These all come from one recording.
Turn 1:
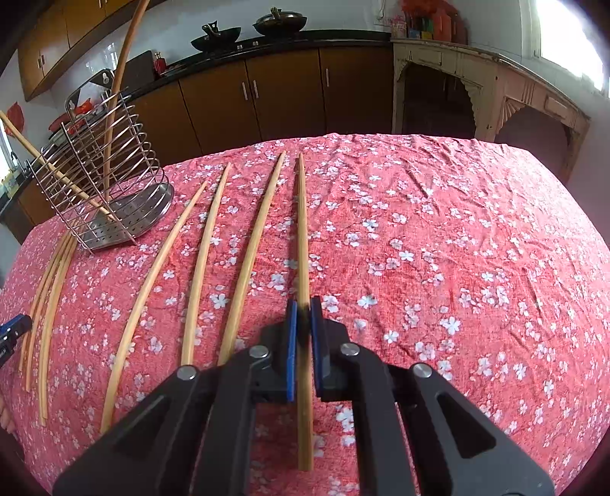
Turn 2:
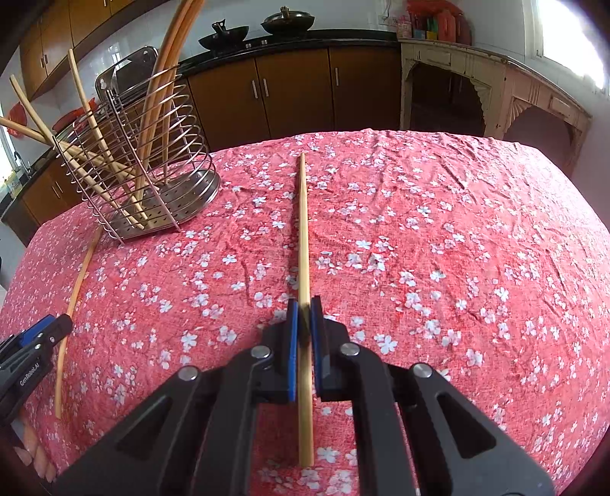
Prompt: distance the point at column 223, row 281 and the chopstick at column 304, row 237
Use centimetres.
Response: 6.2

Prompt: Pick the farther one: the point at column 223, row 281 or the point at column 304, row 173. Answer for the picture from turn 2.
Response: point at column 304, row 173

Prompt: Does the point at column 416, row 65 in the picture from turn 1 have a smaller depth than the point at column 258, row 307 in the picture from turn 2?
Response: no

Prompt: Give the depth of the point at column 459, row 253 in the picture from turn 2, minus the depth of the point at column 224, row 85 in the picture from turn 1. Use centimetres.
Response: -79.7

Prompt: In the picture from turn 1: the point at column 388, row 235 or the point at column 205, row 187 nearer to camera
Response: point at column 388, row 235

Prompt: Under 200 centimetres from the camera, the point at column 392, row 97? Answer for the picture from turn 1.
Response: yes

